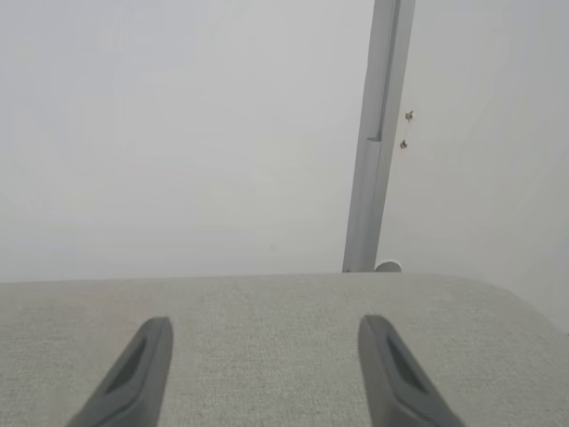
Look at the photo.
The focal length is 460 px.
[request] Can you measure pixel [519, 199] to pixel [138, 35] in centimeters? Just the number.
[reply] 55.9
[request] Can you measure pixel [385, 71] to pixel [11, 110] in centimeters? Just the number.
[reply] 43.1
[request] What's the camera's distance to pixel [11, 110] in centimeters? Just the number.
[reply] 48.8
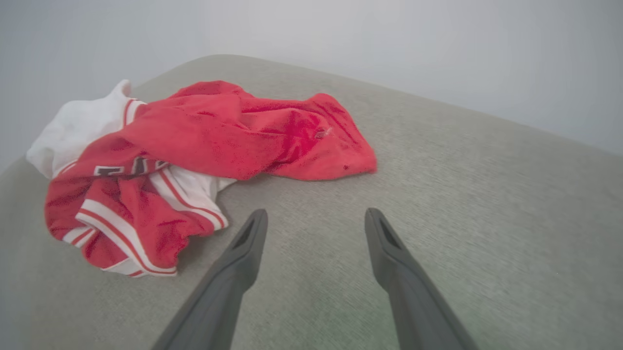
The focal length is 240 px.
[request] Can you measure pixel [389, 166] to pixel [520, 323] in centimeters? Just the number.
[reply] 14.0
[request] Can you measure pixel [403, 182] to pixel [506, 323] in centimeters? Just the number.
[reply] 11.5
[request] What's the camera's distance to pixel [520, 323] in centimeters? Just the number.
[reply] 13.7
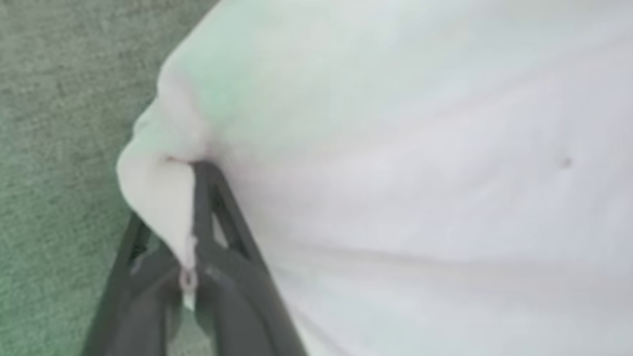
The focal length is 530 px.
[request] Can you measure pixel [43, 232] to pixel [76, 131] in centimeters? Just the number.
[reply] 2.2
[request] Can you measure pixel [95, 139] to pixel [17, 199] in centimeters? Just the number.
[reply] 1.9
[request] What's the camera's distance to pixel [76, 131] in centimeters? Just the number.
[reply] 9.5
